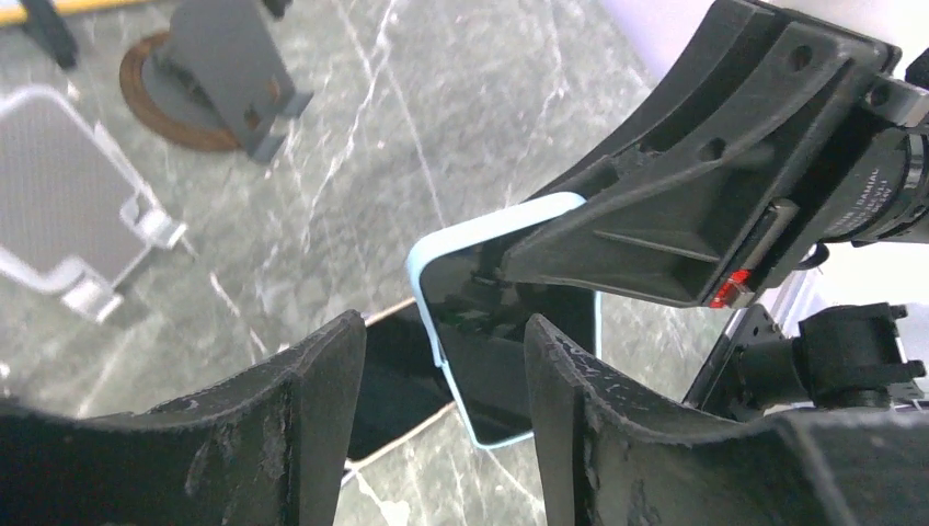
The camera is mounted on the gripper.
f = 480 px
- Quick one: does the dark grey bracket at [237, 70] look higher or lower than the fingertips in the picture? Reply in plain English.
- The dark grey bracket at [237, 70] is higher in the picture.
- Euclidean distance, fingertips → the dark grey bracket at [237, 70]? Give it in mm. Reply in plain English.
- Approximately 234 mm.
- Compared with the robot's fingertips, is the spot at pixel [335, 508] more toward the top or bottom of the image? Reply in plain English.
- The spot at pixel [335, 508] is closer to the bottom edge than the robot's fingertips.
